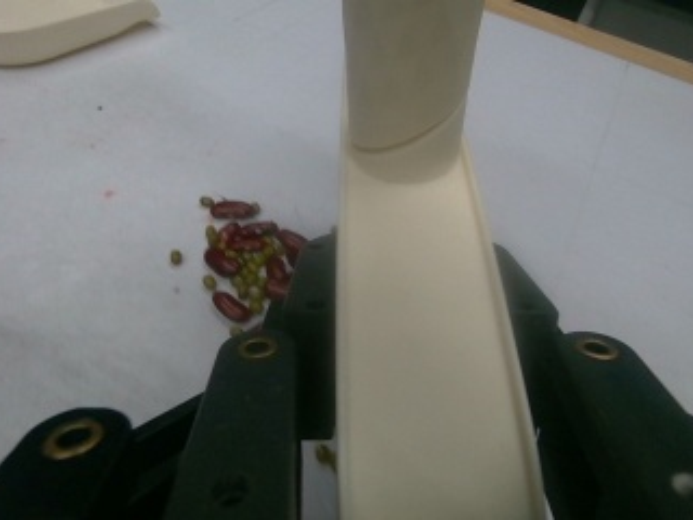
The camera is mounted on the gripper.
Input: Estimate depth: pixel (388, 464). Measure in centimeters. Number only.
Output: 6.5
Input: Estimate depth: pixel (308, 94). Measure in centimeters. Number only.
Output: 26.3
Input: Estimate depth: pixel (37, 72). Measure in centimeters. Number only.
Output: 24.5
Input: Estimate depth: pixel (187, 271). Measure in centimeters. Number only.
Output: 17.6
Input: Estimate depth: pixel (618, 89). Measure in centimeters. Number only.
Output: 31.1
